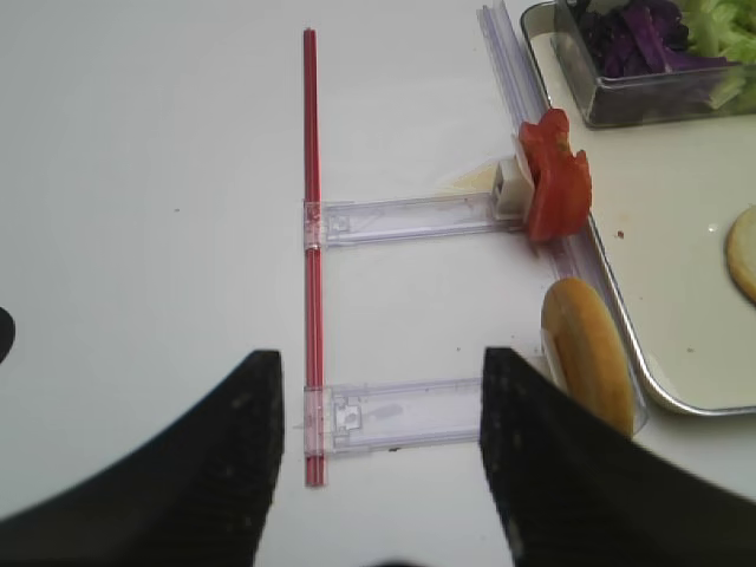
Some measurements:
**Question:** how far is the tomato slices at column 553, row 178 off the gripper centerline, left or right in centimeters? Use signs: + is left.
**Answer:** -10.6

**Question:** how much further does the gripper need to advance to be level with the tomato slices at column 553, row 178
[centimeters]
**Answer:** 23.8

